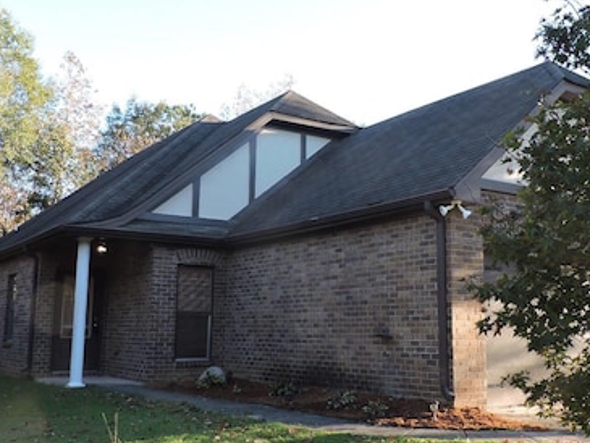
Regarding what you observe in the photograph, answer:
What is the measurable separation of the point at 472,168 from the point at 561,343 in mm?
5641

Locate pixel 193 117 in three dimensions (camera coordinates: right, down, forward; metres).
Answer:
(-6.10, -6.31, 42.30)

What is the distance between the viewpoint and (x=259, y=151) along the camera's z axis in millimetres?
15460

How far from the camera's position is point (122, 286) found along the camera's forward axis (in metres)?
14.8

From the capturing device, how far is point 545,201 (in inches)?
167

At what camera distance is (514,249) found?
4.34m

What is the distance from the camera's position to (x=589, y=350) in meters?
4.47

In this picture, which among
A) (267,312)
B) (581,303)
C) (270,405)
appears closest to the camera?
(581,303)

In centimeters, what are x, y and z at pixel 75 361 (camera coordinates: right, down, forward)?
(-386, 247, 1263)

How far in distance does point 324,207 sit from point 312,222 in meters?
0.60

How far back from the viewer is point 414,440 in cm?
729

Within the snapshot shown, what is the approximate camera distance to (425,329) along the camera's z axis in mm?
9528

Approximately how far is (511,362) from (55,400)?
275 inches

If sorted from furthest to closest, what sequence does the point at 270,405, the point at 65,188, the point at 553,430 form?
the point at 65,188, the point at 270,405, the point at 553,430

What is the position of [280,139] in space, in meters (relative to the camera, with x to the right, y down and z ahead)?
(-0.32, -1.87, 15.89)

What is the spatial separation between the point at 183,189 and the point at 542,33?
10.4 metres

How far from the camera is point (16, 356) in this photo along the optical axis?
620 inches

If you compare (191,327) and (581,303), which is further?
(191,327)

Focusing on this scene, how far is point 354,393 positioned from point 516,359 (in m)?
2.51

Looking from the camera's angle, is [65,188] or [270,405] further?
[65,188]

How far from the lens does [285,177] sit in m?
15.7

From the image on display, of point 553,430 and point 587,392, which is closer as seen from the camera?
point 587,392

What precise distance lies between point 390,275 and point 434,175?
1.65m
